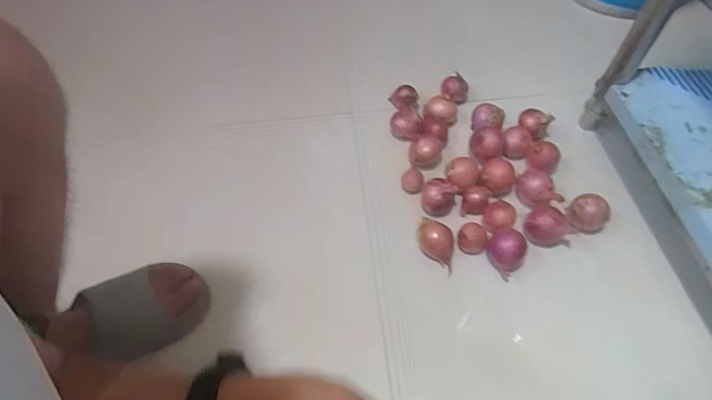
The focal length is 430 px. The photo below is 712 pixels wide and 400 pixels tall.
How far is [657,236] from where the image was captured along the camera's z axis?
56.0 cm

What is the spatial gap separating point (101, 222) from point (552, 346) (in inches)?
23.80

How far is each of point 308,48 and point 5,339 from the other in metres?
0.787

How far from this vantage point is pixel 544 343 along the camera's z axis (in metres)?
0.568

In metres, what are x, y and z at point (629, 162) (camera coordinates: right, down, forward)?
(0.407, -0.056, 0.633)

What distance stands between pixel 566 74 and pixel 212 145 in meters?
0.957

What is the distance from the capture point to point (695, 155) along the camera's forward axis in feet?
1.891

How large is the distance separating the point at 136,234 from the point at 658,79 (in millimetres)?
790

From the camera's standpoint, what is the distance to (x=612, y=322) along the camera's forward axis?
542 mm

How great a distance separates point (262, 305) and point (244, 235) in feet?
0.359

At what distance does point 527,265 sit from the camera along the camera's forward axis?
2.008ft

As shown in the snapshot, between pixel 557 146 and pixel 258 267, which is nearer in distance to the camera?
pixel 258 267

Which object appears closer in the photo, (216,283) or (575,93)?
(216,283)

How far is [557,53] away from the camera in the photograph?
111.6 centimetres

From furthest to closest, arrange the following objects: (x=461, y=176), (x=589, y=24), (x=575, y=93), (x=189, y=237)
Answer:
(x=575, y=93) > (x=589, y=24) > (x=461, y=176) > (x=189, y=237)

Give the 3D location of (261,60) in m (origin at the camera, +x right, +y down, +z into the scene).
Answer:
(-0.202, -0.297, 0.907)

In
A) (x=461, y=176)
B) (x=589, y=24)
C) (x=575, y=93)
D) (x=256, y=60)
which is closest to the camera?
(x=461, y=176)

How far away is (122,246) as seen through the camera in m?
0.557

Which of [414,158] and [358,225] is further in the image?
[414,158]

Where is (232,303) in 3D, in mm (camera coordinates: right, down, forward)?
(-176, 148, 605)

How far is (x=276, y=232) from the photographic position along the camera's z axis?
569 mm

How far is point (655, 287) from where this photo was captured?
530mm

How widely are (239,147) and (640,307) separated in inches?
23.21
